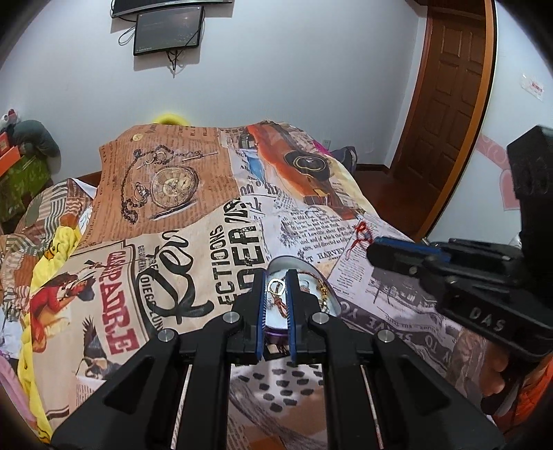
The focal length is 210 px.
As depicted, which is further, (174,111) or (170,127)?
(174,111)

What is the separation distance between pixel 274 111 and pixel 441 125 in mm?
1432

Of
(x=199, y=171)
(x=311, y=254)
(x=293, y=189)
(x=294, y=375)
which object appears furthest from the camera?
(x=293, y=189)

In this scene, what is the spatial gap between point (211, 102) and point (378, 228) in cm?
125.5

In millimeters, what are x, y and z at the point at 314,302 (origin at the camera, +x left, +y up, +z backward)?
(-17, -37, -93)

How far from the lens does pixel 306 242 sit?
1.006ft

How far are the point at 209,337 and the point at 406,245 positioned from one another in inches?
4.97

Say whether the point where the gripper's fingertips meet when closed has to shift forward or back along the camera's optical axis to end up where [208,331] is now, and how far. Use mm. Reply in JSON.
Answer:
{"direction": "back", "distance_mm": 60}

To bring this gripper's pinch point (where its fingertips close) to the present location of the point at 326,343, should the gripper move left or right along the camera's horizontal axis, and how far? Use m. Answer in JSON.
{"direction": "right", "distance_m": 0.018}

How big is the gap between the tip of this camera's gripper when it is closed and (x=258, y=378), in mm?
109

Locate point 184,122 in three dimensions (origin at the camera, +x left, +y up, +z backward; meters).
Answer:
(0.590, 0.639, -1.151)

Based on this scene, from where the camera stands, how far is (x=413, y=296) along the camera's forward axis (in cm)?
23.7

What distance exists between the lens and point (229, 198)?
1.475ft

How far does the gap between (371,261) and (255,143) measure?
2.171ft

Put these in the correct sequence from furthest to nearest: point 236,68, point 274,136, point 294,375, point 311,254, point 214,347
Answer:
point 236,68 > point 274,136 > point 311,254 > point 294,375 > point 214,347

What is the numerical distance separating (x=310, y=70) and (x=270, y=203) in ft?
4.238

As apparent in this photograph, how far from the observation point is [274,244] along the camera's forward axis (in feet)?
0.980

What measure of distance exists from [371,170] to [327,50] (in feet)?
4.341

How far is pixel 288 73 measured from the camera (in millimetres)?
1166

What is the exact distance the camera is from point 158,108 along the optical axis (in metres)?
1.021

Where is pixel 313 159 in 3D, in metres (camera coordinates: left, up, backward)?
(-0.121, 0.213, -0.679)

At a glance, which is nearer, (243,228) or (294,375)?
(294,375)

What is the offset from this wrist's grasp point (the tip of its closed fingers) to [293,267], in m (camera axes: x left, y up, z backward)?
(-0.019, -0.017, -0.112)

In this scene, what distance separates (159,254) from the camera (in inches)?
10.52

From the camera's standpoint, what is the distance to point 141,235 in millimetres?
375

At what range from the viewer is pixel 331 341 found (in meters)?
0.065

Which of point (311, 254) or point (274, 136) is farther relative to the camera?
point (274, 136)
